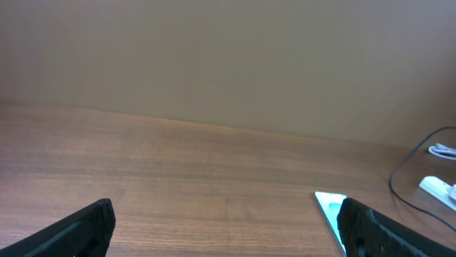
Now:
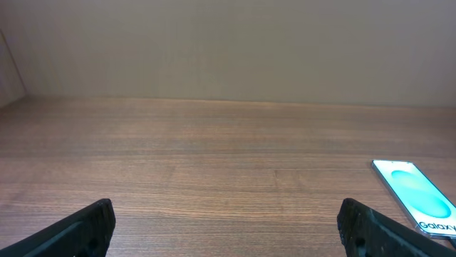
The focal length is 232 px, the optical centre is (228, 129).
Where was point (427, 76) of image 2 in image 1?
[363, 117]
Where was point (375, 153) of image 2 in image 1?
[316, 184]
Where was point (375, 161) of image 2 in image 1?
[316, 193]
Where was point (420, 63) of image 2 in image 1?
[358, 105]
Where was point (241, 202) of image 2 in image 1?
[190, 230]
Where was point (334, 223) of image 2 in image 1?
[275, 253]
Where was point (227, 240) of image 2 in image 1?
out of view
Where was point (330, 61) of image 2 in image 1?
[285, 95]
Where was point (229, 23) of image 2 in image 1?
[196, 48]
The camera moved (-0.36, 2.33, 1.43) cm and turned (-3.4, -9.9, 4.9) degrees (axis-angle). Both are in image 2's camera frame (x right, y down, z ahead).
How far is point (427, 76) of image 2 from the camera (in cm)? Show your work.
In image 1: (363, 117)
Lens distortion: small
Without the rotation = (363, 117) rotated by (3.4, 9.9, -4.9) degrees = (422, 86)
Disparity in y = 86 - 76 = 10 px
Pixels from centre = 86 - 129 = -43 px
Depth = (focal length * move down - pixels from centre * move ahead) / disparity = (232 * 2.33 - (-43) * 1.43) / 10 = (540.56 - (-61.49)) / 10 = 602.05 / 10 = 60.2 cm
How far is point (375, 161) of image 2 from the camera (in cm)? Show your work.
In image 1: (316, 193)
Lens distortion: small
Without the rotation = (316, 193) rotated by (3.4, 9.9, -4.9) degrees = (369, 173)
Disparity in y = 173 - 161 = 12 px
Pixels from centre = 173 - 129 = 44 px
Depth = (focal length * move down - pixels from centre * move ahead) / disparity = (232 * 2.33 - 44 * 1.43) / 12 = (540.56 - 62.92) / 12 = 477.64 / 12 = 39.8 cm
